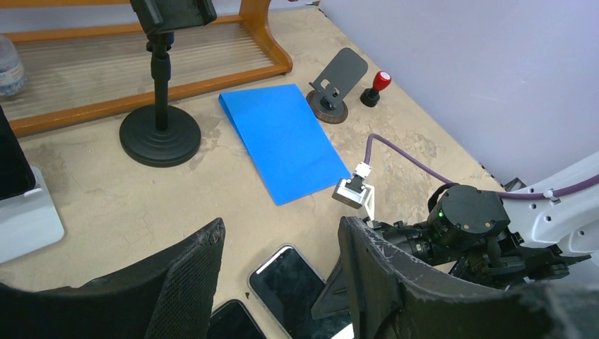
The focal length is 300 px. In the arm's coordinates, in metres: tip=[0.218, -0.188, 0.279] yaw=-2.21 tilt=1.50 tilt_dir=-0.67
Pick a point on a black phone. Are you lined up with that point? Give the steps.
Black phone: pixel (18, 178)
Where the gripper would land if lowered vertically: (224, 327)
Error right in the image ≈ -0.228 m
Error up in the image ≈ 0.111 m
Image right, in the arm's axes = (cos(yaw), sin(yaw)) = (cos(-2.21), sin(-2.21)) = (-0.597, -0.803)
Image up, in the arm's axes = (-sin(yaw), cos(yaw)) = (0.803, -0.597)
Move = error right × image right + error up × image up = -0.228 × (-0.597, -0.803) + 0.111 × (0.803, -0.597) = (0.225, 0.117) m
New position = tip + move = (0.218, -0.188) + (0.225, 0.117) = (0.443, -0.071) m
Distance to move = √(0.225² + 0.117²) = 0.254 m
Lined up (within 0.02 m)? 0.254 ≥ 0.02, so no
